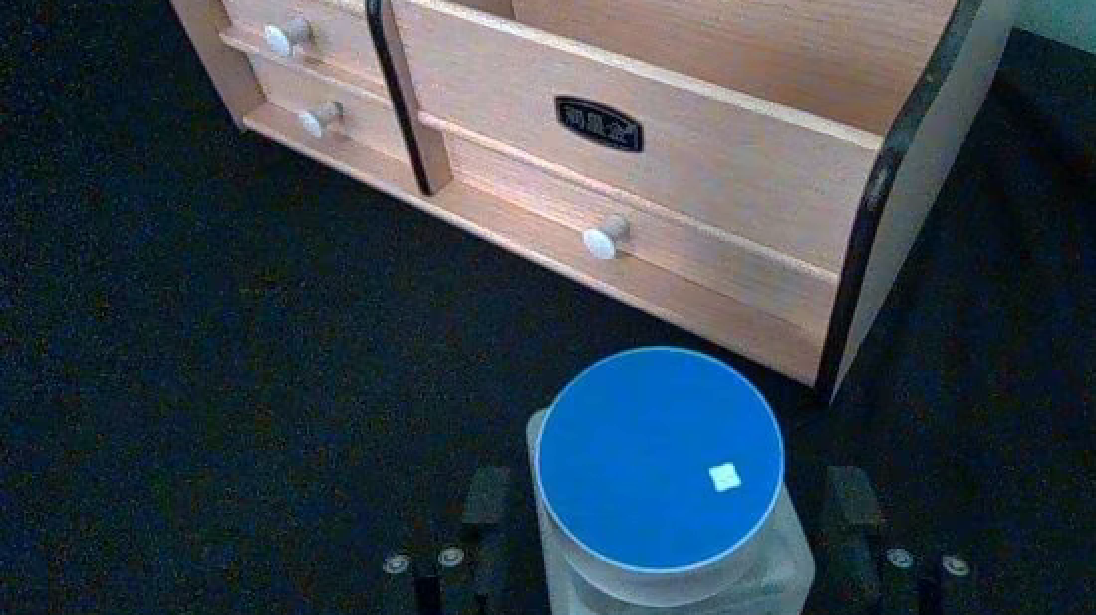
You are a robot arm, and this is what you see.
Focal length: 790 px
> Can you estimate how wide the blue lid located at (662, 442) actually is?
around 2.0 in
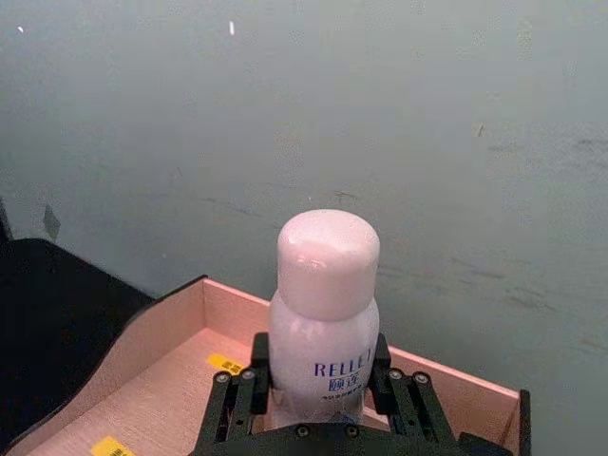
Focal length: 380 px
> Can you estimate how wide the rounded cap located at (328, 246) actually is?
around 1.2 in
